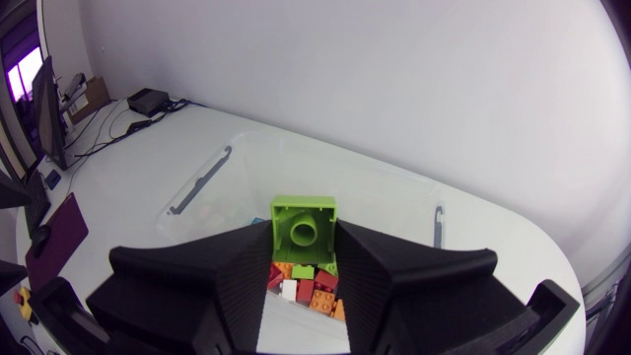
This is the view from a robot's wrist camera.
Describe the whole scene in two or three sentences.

A black two-fingered gripper holds a green toy brick above a clear plastic bin on a white table. More bricks in red, orange, white and green lie in the bin. A plain pale wall stands behind the table, with a monitor, cables and other desk items at the left.

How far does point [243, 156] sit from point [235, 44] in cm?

38.3 cm.

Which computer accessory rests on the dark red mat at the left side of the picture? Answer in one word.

Mouse

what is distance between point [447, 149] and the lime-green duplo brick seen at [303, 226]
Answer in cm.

45.4 cm.

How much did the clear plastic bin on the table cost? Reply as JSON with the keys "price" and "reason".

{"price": null, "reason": "The photo does not show what the bin cost, so I can't tell."}

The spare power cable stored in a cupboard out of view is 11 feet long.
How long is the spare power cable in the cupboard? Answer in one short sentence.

The spare power cable is 11 feet long.

